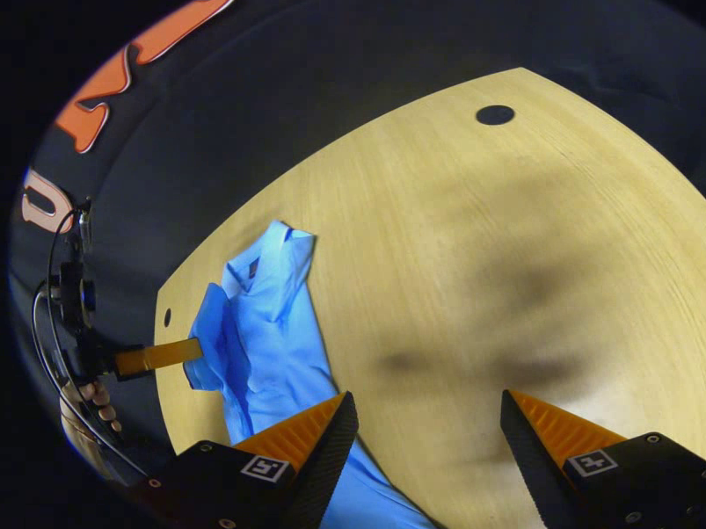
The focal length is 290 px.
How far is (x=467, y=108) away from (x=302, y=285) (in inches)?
14.50

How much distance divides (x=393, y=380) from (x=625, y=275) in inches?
8.99

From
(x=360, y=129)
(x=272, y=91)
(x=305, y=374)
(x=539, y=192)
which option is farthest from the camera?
(x=360, y=129)

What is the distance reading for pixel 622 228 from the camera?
158mm

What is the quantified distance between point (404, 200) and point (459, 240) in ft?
0.312

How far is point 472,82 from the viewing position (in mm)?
364

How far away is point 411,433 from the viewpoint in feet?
0.646

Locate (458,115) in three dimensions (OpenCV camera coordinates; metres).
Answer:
(0.138, -0.252, 0.337)

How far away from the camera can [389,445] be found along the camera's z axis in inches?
8.00

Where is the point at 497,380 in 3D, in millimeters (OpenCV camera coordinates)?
(107, 102, 178)

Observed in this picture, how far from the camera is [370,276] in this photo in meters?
0.293

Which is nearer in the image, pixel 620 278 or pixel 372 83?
pixel 620 278

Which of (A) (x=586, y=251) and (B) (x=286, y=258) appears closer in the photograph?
(A) (x=586, y=251)

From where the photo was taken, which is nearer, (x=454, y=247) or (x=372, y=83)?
(x=454, y=247)

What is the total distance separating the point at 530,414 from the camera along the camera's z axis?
89 mm

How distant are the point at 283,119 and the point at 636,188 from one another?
0.495 metres

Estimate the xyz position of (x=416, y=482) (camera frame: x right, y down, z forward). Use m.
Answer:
(0.039, 0.217, 0.171)

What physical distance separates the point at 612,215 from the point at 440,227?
0.570 feet

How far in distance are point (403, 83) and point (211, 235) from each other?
55.1 centimetres

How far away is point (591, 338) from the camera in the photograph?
0.146 metres

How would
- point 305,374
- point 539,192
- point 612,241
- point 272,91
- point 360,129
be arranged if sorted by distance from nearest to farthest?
1. point 612,241
2. point 539,192
3. point 305,374
4. point 272,91
5. point 360,129

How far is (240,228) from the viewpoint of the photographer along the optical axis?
53.6 centimetres

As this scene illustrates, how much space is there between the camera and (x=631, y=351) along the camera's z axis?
0.119m
